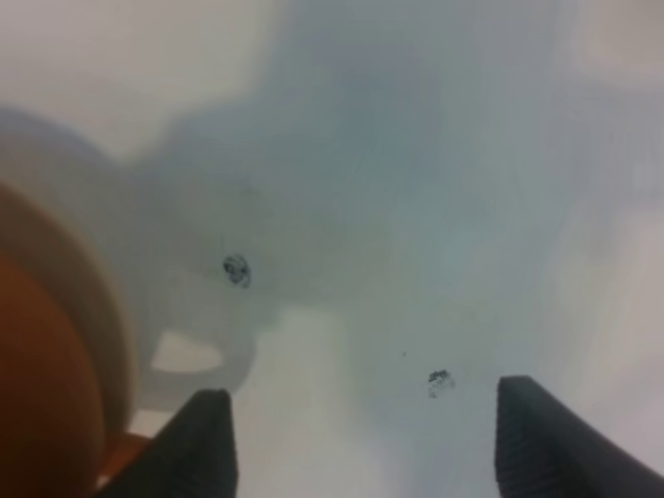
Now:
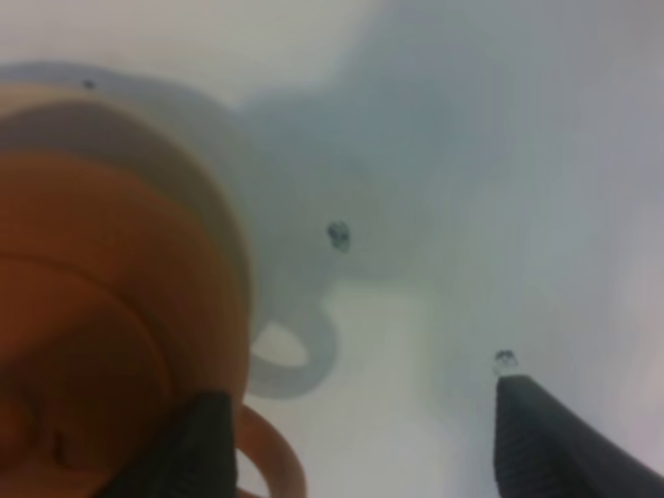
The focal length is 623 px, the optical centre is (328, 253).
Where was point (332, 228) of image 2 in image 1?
[227, 262]
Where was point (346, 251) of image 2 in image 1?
[245, 286]
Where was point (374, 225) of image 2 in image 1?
[275, 254]
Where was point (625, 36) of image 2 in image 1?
[532, 16]
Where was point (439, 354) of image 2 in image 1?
[366, 384]
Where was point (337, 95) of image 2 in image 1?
[213, 113]
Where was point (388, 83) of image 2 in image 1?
[271, 94]
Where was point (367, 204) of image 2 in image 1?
[265, 231]
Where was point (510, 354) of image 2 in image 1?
[445, 374]
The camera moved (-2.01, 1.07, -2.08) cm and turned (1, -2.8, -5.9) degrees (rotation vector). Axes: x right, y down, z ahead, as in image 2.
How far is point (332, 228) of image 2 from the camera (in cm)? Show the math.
Same point in image 1: (227, 262)
Lens distortion: small
Without the rotation = (227, 262) rotated by (-1, 2.8, 5.9) degrees = (257, 264)
Disparity in x = 257 - 332 = -75 px
Pixels from centre = 257 - 328 = -71 px
Depth = (focal length × move right - pixels from centre × move ahead) / disparity = (623 × (-2.01) - (-71) × (-2.08)) / (-75) = (-1252.23 - 147.68) / (-75) = -1399.91 / (-75) = 18.7 cm
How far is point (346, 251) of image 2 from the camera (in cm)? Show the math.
Same point in image 1: (245, 286)
Lens distortion: small
Without the rotation = (245, 286) rotated by (-1, 2.8, 5.9) degrees = (272, 290)
Disparity in x = 272 - 346 = -74 px
Pixels from centre = 272 - 328 = -56 px
Depth = (focal length × move right - pixels from centre × move ahead) / disparity = (623 × (-2.01) - (-56) × (-2.08)) / (-74) = (-1252.23 - 116.48) / (-74) = -1368.71 / (-74) = 18.5 cm
